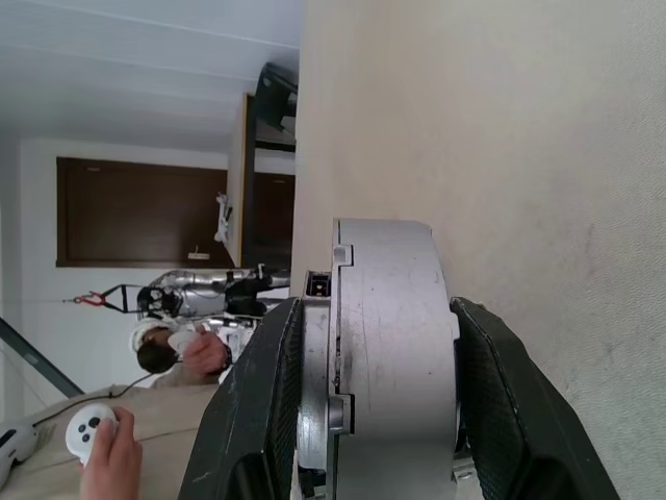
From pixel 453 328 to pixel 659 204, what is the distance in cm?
10.7

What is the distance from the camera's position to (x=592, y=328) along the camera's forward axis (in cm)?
15.4

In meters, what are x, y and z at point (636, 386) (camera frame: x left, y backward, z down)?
(-0.105, -0.137, 0.047)

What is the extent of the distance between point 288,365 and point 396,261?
0.035 metres

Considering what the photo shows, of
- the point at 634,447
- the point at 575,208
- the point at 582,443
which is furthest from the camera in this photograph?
the point at 575,208

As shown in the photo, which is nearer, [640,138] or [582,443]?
[582,443]

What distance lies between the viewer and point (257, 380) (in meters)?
0.068

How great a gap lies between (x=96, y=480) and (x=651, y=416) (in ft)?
2.000

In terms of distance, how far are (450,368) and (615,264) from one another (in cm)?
11.0

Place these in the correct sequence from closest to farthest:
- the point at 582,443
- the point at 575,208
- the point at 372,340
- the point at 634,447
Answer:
the point at 582,443 < the point at 372,340 < the point at 634,447 < the point at 575,208

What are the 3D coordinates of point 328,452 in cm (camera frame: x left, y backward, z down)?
(0.0, -7.6, 3.8)

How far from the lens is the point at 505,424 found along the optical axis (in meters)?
0.066

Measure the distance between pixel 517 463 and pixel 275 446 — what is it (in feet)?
0.123

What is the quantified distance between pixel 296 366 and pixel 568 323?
135 mm

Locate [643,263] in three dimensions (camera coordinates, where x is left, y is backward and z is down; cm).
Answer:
(-10.9, -13.9, 0.5)

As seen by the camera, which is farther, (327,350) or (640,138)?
(640,138)

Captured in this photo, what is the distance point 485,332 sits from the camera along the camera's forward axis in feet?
0.256

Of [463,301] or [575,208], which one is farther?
[575,208]

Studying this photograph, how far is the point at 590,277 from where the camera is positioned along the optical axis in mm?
157

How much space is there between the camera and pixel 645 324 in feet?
0.447

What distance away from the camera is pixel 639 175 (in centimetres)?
14.3

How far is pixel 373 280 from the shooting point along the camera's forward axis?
3.53 inches

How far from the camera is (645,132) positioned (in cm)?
14.2
